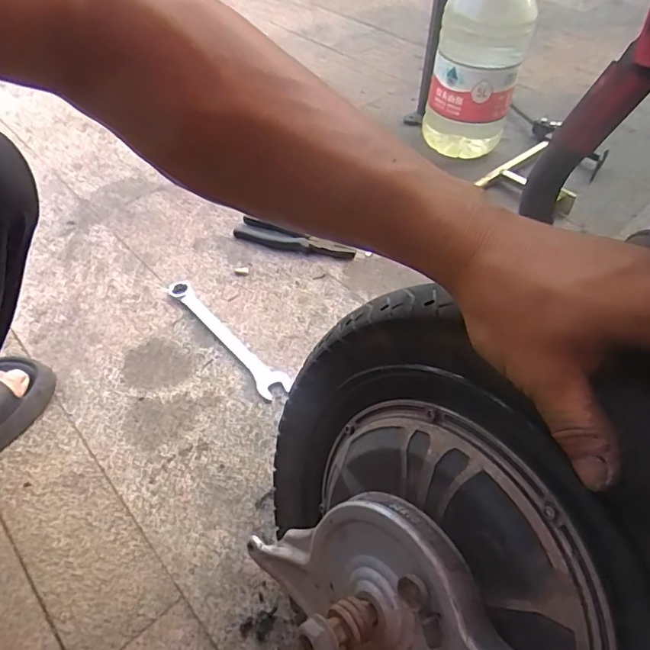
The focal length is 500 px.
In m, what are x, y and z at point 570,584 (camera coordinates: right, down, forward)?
(0.118, 0.125, 0.241)

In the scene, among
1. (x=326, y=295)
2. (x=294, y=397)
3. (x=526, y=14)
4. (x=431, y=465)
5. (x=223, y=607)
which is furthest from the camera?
(x=526, y=14)

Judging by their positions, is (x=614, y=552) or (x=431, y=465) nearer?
(x=614, y=552)

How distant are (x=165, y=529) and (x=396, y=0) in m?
1.82

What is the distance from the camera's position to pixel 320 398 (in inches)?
15.54

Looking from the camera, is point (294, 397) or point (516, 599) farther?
point (294, 397)

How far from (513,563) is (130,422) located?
46.5 cm

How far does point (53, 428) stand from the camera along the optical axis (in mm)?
578

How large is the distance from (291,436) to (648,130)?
1.10m

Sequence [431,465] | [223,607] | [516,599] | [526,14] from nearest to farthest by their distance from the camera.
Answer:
[516,599] → [431,465] → [223,607] → [526,14]

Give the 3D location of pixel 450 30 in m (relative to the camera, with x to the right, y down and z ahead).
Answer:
(0.217, -0.507, 0.864)

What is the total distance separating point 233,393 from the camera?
0.62 m

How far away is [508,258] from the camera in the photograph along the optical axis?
21.0cm

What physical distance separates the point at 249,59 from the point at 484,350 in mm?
167

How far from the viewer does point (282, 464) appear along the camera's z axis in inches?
17.14

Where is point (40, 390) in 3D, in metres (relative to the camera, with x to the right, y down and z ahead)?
(-0.338, 0.078, 0.595)

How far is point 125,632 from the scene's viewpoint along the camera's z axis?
0.45 m

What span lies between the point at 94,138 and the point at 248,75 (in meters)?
0.90

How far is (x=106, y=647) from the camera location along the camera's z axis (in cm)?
44.3

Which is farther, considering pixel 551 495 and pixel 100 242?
pixel 100 242

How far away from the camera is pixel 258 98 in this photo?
21.5 centimetres

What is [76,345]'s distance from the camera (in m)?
0.66

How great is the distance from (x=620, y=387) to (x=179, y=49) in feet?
0.76
